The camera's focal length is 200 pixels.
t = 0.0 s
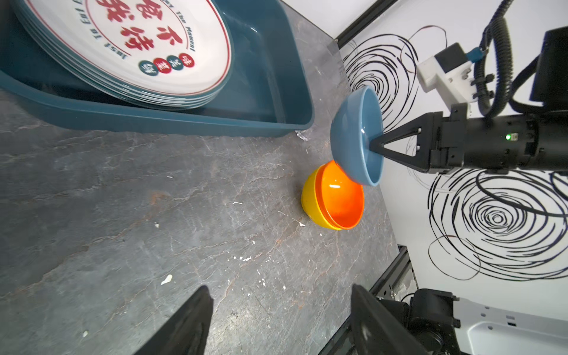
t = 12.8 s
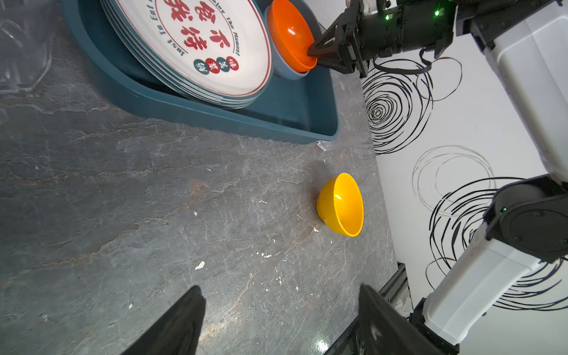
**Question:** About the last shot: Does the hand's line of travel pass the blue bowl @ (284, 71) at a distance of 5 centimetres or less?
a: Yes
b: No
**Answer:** b

